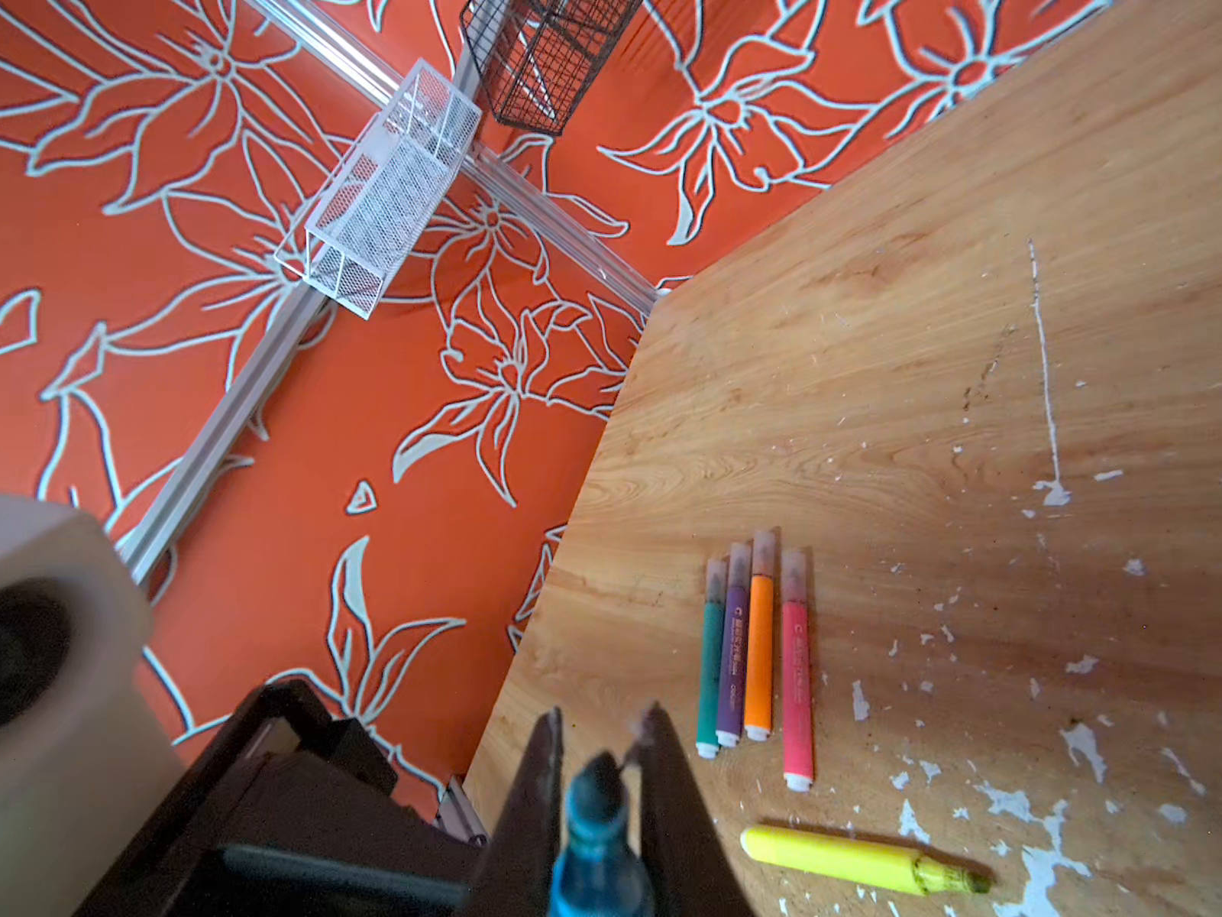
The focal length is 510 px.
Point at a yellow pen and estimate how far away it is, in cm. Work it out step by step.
Position in the image: (838, 858)
Opposite edges: (741, 837), (989, 886)
Apparent size = √((989 − 741)² + (886 − 837)²) = 253 px
Real size ≈ 12.0 cm
Distance = focal length × real size / apparent size = 510 × 12.0 / 253 = 24.2 cm
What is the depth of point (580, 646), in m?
0.55
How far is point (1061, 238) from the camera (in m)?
0.31
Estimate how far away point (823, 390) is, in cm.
42.6
